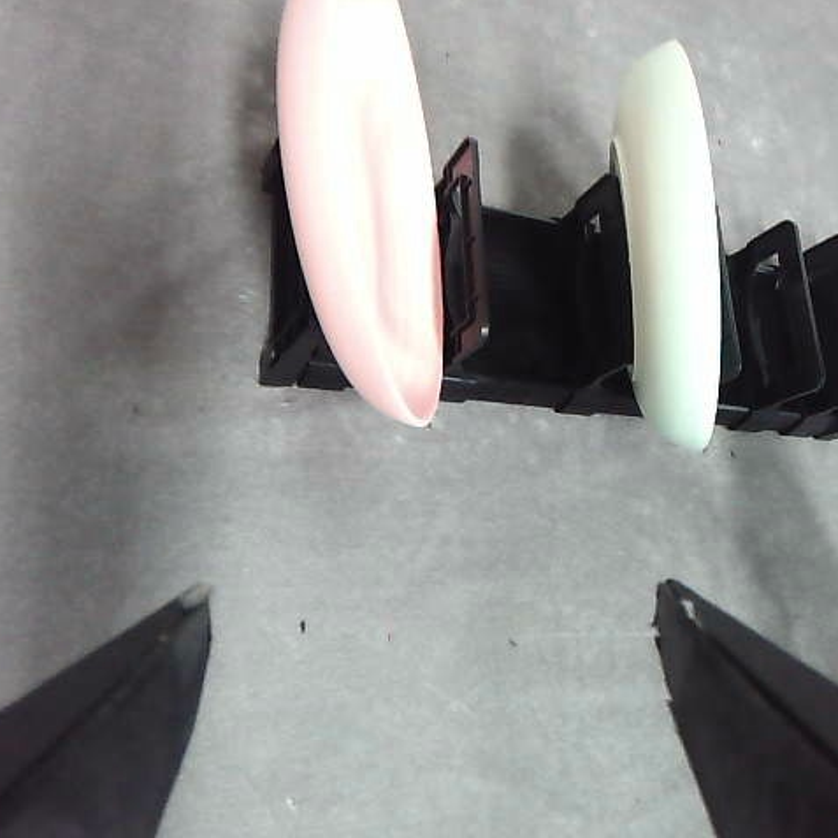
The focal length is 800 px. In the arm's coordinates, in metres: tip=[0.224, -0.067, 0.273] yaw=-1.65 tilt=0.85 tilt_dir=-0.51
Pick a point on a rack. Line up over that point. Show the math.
Rack: at (598, 331)
Going straight down, the gripper lands at: (185, 699)
Gap right in the image ≈ 0.193 m
Gap up in the image ≈ 0.192 m
Image right, in the arm's axes = (cos(yaw), sin(yaw)) = (cos(-1.65), sin(-1.65)) = (-0.079, -0.997)
Image up, in the arm's axes = (-sin(yaw), cos(yaw)) = (0.997, -0.079)
Move = gap right × image right + gap up × image up = 0.193 × (-0.079, -0.997) + 0.192 × (0.997, -0.079) = (0.176, -0.208) m
Goal = tip + move = (0.224, -0.067) + (0.176, -0.208) = (0.400, -0.275) m
Distance to move = √(0.176² + (-0.208)²) = 0.272 m
Lined up before moving (within 0.02 m)? 0.272 ≥ 0.02, so no
